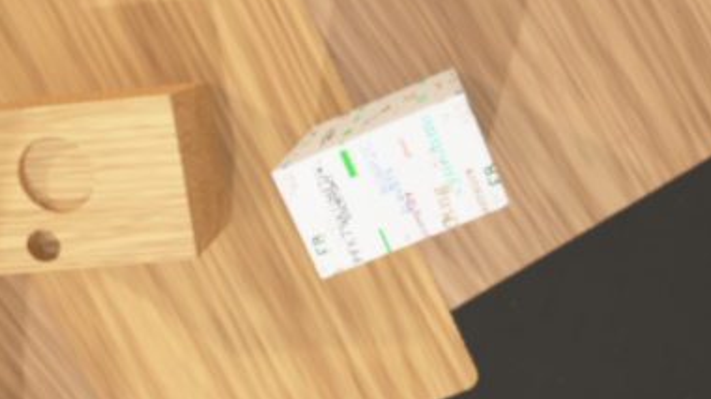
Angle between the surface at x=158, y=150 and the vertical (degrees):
90
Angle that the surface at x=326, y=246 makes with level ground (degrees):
0
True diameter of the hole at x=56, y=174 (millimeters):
45
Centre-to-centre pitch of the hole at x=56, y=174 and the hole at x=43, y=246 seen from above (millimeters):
44
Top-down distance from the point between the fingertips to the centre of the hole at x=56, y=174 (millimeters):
197
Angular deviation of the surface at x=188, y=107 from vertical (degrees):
0
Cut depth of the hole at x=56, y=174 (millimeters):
7
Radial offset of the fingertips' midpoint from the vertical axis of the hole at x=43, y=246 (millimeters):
214
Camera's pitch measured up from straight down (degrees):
15
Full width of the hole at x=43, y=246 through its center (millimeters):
20
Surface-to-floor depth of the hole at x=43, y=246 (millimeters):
14
